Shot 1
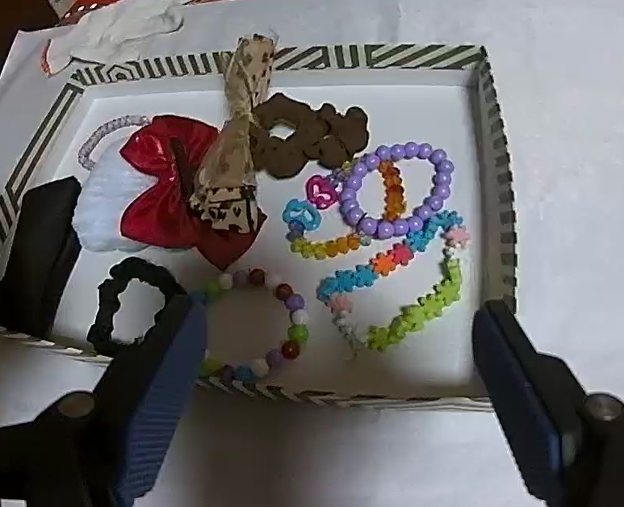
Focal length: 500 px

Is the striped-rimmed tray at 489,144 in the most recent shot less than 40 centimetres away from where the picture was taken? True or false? True.
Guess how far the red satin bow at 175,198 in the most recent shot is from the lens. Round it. Somewhere near 28 centimetres.
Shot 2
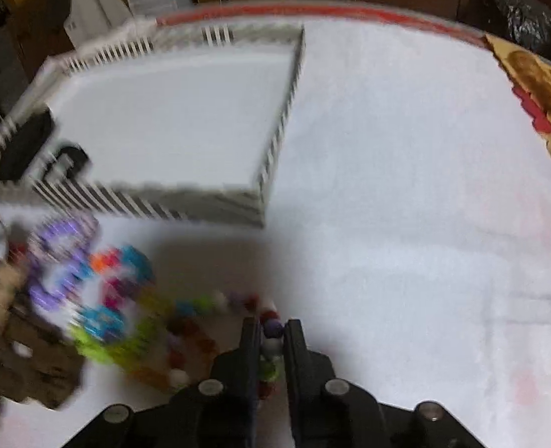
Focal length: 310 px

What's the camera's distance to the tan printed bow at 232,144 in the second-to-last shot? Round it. Close to 28 centimetres.
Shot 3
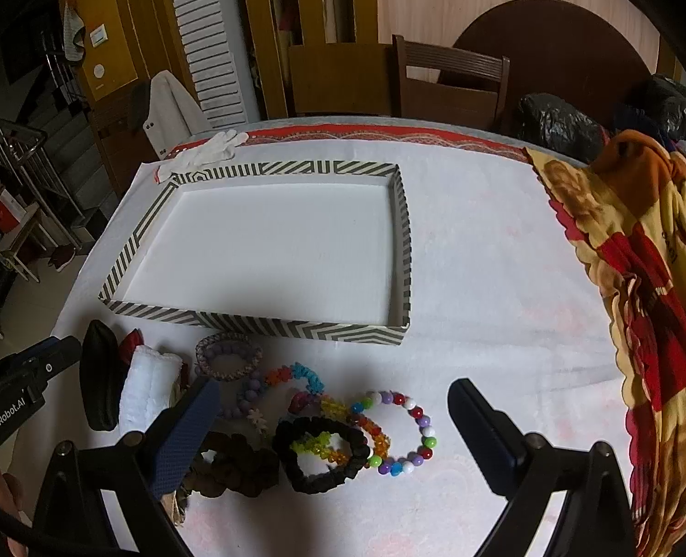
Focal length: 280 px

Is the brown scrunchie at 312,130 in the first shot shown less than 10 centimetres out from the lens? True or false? False.
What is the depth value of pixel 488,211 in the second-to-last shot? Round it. The depth is 18 centimetres.
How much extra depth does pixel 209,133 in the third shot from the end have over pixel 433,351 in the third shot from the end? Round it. It's 8 centimetres farther away.
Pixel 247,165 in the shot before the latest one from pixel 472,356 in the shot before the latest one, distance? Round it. About 19 centimetres, straight-line.
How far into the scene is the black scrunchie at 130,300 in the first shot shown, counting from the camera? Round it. That's 28 centimetres.
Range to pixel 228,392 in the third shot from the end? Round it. It's about 24 centimetres away.
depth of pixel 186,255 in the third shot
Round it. Estimated at 30 centimetres.
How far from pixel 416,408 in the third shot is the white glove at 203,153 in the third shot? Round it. They're about 53 centimetres apart.
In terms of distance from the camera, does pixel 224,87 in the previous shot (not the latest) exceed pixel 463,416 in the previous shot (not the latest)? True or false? True.
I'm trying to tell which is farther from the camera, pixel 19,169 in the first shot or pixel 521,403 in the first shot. I'd go with pixel 19,169 in the first shot.
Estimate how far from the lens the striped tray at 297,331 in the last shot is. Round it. 22 centimetres.
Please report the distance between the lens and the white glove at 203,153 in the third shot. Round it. Roughly 45 centimetres.
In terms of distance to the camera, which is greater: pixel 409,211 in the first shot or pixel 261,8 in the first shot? It's pixel 261,8 in the first shot.
